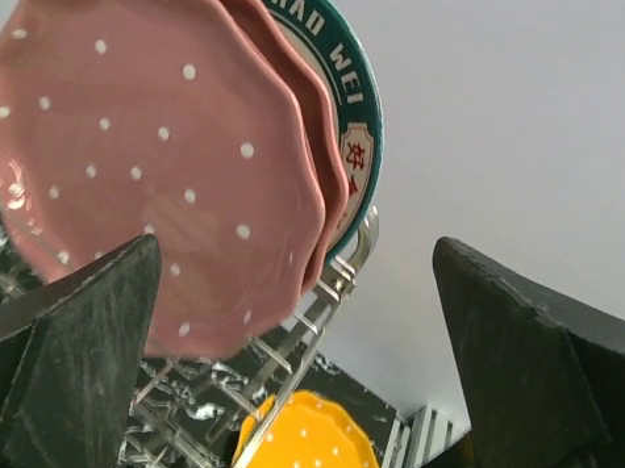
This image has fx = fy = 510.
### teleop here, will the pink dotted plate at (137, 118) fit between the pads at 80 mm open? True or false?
False.

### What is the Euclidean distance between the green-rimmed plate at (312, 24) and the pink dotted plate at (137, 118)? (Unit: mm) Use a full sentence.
In the real scene, the green-rimmed plate at (312, 24) and the pink dotted plate at (137, 118) are separated by 103 mm, point to point.

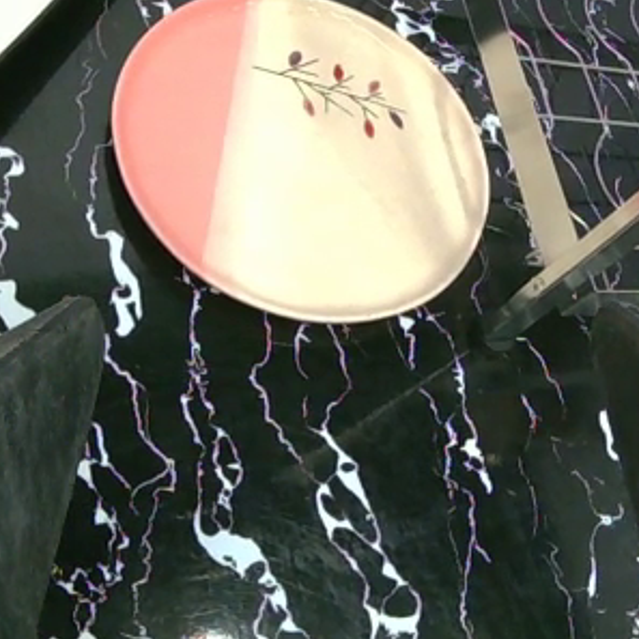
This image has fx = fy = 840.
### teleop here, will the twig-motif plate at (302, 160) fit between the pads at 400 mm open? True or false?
True.

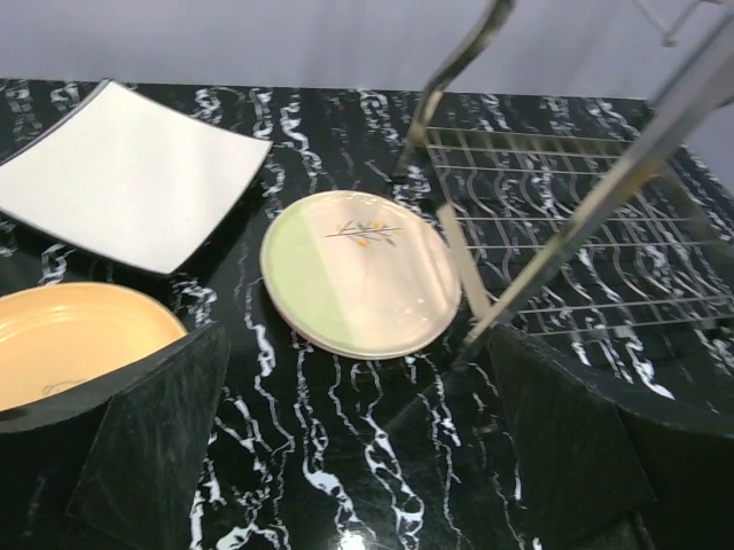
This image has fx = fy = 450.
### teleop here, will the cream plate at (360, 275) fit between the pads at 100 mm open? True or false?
False.

